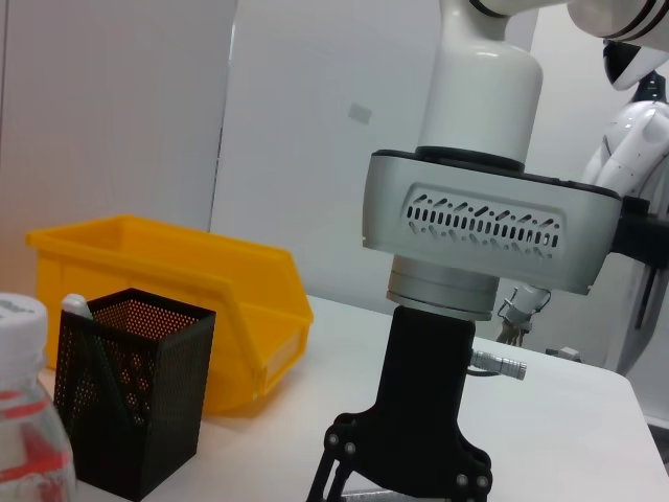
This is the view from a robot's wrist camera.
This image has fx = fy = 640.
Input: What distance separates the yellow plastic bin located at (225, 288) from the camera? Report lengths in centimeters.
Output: 47.4 centimeters
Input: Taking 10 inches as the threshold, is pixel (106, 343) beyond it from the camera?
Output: yep
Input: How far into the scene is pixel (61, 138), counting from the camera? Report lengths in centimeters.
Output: 61.2 centimeters
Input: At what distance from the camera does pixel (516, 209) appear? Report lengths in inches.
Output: 12.1 inches
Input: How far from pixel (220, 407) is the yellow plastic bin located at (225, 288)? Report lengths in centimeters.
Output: 10.4 centimeters
